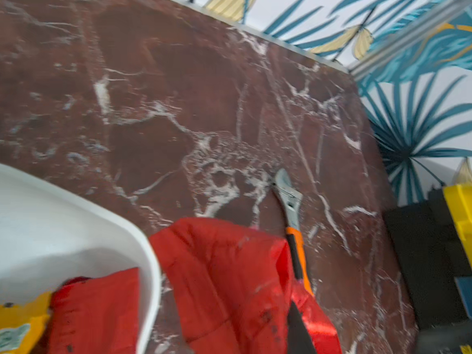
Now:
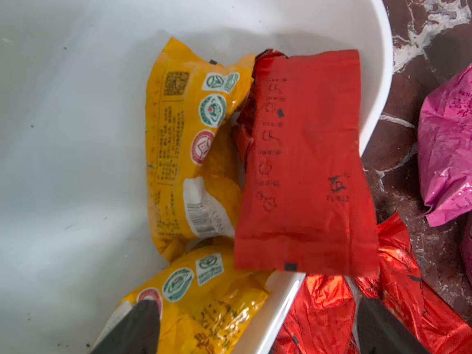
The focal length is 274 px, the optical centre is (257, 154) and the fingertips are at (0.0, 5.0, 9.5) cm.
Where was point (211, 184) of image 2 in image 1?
out of view
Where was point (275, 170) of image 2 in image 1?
out of view
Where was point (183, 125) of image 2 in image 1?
out of view
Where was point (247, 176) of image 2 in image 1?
out of view
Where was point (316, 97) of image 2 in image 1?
[102, 322]
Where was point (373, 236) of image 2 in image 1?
out of view
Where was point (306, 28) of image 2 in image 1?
[106, 245]
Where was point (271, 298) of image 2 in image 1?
out of view
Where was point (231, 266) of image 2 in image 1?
out of view
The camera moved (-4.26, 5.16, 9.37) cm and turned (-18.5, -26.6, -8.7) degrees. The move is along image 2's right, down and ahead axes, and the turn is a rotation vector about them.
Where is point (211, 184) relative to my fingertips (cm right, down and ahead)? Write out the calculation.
Same point in image 1: out of view, so can't triangulate
Depth by eye ≈ 12.7 cm
Right of the camera = (x − centre x) × depth / focal length = (211 − 257) × 12.7 / 274 = -2.1 cm
Down from the camera = (y − centre y) × depth / focal length = (184 − 154) × 12.7 / 274 = 1.4 cm
From the fingertips = (right, down, depth) − fingertips = (-2.1, 1.4, 12.7) − (0.0, 5.0, 9.5) = (-2.1, -3.6, 3.2) cm
If I closed now, would that point be between the fingertips? no
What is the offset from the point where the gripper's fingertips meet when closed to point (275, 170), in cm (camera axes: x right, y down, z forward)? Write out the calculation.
Same point in image 1: out of view, so can't triangulate
Depth by eye ≈ 11.8 cm
Right of the camera = (x − centre x) × depth / focal length = (275 − 257) × 11.8 / 274 = 0.8 cm
Down from the camera = (y − centre y) × depth / focal length = (170 − 154) × 11.8 / 274 = 0.7 cm
From the fingertips = (right, down, depth) − fingertips = (0.8, 0.7, 11.8) − (0.0, 5.0, 9.5) = (0.8, -4.3, 2.3) cm
If I closed now, would that point be between the fingertips? no
